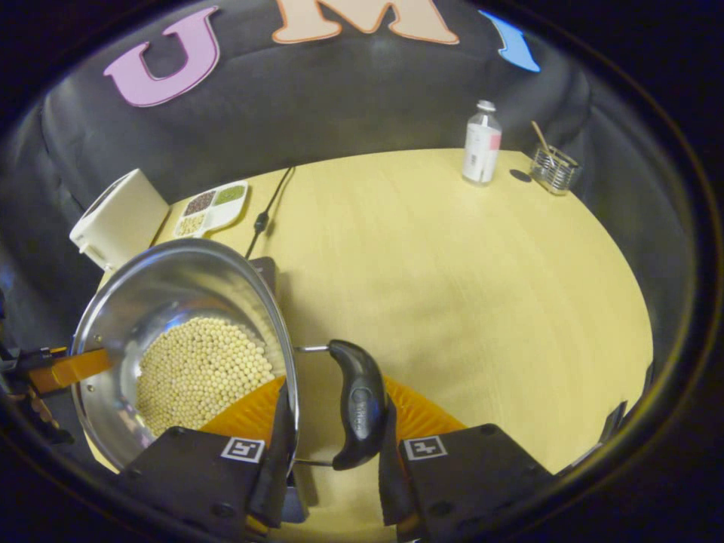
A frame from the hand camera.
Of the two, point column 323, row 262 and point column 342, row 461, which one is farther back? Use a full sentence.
Between point column 323, row 262 and point column 342, row 461, the more distant from the lens is point column 323, row 262.
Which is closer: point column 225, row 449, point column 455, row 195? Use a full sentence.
Between point column 225, row 449 and point column 455, row 195, the one that comes first in depth is point column 225, row 449.
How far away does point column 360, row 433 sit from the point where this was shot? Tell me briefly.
The scene depth at point column 360, row 433 is 0.087 metres.
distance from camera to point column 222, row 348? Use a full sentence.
From the lens, point column 222, row 348 is about 0.187 metres away.
